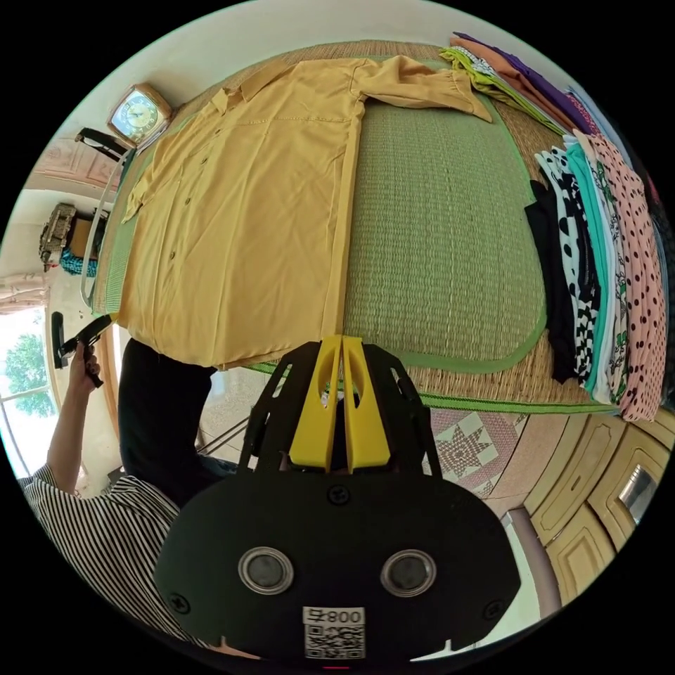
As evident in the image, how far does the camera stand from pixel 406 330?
0.20 meters

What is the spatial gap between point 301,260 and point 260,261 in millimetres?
58

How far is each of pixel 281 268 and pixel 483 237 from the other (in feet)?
0.81

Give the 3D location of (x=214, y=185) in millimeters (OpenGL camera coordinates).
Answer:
(-217, 269, -232)

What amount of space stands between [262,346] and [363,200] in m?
0.22

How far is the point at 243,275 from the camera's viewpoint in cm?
23.4

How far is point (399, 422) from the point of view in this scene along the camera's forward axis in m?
0.07

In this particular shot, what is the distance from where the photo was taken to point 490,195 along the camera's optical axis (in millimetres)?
165

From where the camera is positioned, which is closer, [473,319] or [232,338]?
[473,319]

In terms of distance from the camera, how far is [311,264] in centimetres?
21.7

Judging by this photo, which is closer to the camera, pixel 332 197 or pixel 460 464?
pixel 332 197

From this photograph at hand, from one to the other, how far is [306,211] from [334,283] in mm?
104

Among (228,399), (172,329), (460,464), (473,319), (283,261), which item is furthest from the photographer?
(228,399)

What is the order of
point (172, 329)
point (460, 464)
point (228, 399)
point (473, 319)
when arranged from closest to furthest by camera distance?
point (473, 319), point (172, 329), point (460, 464), point (228, 399)

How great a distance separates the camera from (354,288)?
21.1 centimetres

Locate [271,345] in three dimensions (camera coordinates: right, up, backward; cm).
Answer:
(-8.6, -0.4, -23.6)

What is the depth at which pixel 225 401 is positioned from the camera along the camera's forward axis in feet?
3.61

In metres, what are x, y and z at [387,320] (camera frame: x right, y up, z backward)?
(0.050, 0.024, -0.205)

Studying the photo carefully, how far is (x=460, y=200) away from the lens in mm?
176

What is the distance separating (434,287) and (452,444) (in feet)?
2.98

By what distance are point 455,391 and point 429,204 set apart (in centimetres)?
22.0

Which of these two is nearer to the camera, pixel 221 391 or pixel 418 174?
pixel 418 174

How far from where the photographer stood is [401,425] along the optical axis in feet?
0.23
